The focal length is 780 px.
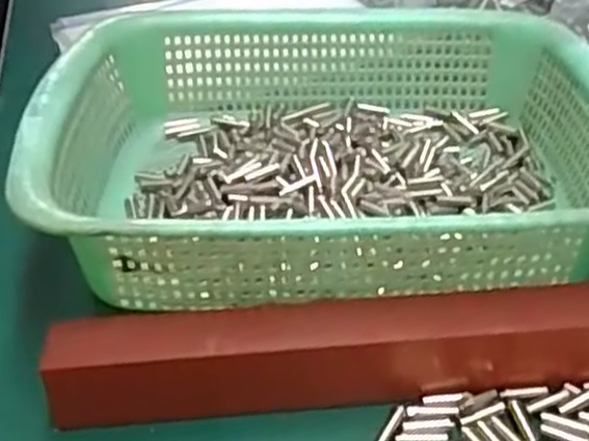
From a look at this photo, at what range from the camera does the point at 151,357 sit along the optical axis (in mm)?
317

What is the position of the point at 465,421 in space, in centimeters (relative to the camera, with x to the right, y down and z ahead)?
(7.1, 8.2, 32.4)

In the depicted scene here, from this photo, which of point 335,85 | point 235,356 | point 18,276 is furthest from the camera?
point 335,85

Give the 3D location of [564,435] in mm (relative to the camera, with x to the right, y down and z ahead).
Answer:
(109, 86, 317)

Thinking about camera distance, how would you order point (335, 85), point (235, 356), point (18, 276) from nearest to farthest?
1. point (235, 356)
2. point (18, 276)
3. point (335, 85)

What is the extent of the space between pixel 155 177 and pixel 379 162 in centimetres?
13.1

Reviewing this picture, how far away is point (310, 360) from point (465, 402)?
0.068 meters

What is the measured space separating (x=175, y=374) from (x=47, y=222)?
7.9 cm

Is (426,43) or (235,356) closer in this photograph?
(235,356)

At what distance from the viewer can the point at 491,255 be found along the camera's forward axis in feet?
1.123

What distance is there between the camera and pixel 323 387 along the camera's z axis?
334 millimetres

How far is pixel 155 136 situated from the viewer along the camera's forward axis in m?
0.493

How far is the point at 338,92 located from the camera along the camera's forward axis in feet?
1.660

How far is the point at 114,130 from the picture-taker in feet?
1.536

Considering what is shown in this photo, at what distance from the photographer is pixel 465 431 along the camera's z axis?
12.59 inches

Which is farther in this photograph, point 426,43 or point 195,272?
point 426,43

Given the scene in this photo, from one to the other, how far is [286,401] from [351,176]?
128 mm

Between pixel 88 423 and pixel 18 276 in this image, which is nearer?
pixel 88 423

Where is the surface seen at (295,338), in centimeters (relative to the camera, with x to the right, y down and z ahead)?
(0.1, 4.8, 32.1)

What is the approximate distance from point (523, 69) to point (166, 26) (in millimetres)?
226

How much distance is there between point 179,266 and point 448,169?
173mm

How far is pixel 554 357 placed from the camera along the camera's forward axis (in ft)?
1.099

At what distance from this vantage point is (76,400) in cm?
32.7
